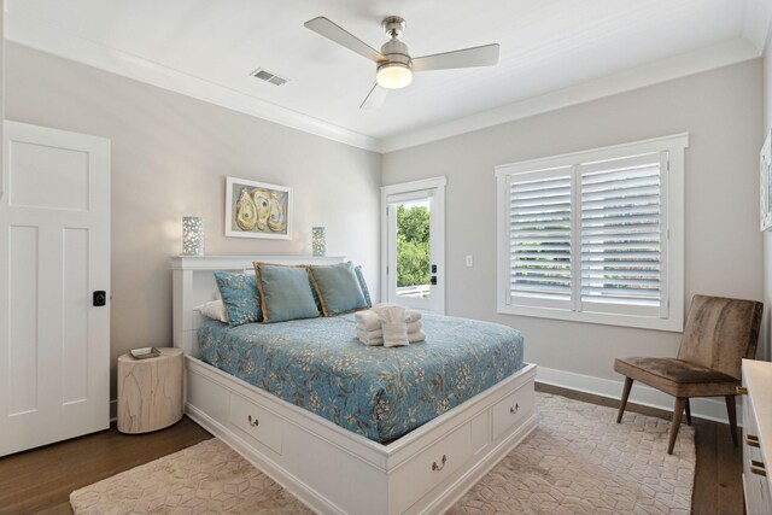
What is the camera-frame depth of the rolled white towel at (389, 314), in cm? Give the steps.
Opposite edges: (372, 309), (406, 310)
Actual span across the line of sight: about 19.5 cm
Span in pixels = sqrt((406 - 372)^2 + (310 - 309)^2) = 34 px
Focal length: about 410 px
Distance = focal length * actual span / span in pixels = 410 * 19.5 / 34 = 235.1 cm
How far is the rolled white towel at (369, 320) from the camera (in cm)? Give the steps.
Opposite edges: (355, 320), (380, 320)
Actual span across the line of sight: about 14.4 cm
Span in pixels = 380 - 355 = 25 px
Distance = focal length * actual span / span in pixels = 410 * 14.4 / 25 = 236.2 cm
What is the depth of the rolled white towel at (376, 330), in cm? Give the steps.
Opposite edges: (356, 332), (421, 327)
Actual span across the line of sight: about 37.4 cm
Span in pixels = sqrt((421 - 356)^2 + (332 - 327)^2) = 65 px
Distance = focal length * actual span / span in pixels = 410 * 37.4 / 65 = 235.9 cm
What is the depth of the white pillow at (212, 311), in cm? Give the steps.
Opposite edges: (195, 310), (224, 310)
Actual span across the line of sight: about 22.6 cm
Span in pixels = 224 - 195 = 29 px
Distance = focal length * actual span / span in pixels = 410 * 22.6 / 29 = 319.5 cm
